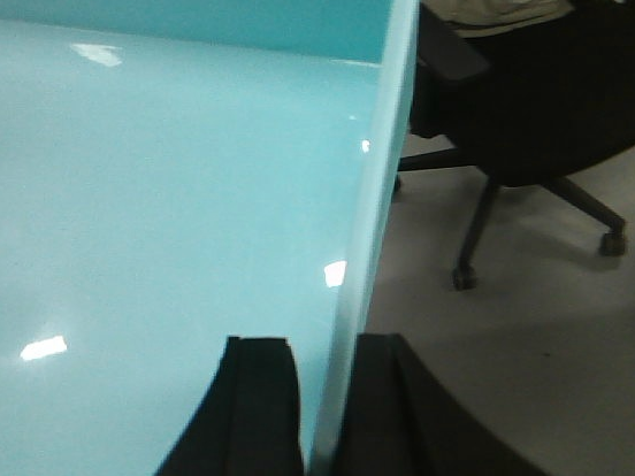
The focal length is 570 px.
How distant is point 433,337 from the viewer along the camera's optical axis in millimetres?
1323

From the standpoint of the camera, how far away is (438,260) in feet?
4.741

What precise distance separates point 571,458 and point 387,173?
118.0 centimetres

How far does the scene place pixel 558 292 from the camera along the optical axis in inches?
52.43

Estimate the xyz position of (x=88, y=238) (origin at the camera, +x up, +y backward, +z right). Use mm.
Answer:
(0, -198, -80)

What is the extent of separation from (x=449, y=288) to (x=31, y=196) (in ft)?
4.164

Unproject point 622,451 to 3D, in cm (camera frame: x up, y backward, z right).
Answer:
(-40.5, -110.9, 57.9)

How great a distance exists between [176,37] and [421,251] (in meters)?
1.300

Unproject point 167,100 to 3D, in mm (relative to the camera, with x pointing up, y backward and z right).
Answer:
(51, -210, -56)

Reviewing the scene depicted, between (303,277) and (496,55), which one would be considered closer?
(303,277)

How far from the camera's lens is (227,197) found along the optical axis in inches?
7.81

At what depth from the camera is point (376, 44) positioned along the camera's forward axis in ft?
0.694

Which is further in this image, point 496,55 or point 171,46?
point 496,55

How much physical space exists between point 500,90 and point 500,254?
452 mm

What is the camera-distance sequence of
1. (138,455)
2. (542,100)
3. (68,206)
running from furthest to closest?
(542,100), (68,206), (138,455)

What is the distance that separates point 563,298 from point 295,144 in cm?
126.6

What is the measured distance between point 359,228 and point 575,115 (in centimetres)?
106.3

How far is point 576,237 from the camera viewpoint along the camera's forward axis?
4.628 feet

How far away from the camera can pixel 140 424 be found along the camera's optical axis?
0.179m

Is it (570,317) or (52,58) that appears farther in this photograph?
(570,317)

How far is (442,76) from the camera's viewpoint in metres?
0.909

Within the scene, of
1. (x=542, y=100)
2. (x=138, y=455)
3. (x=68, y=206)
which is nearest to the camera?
(x=138, y=455)

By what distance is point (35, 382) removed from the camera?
186mm
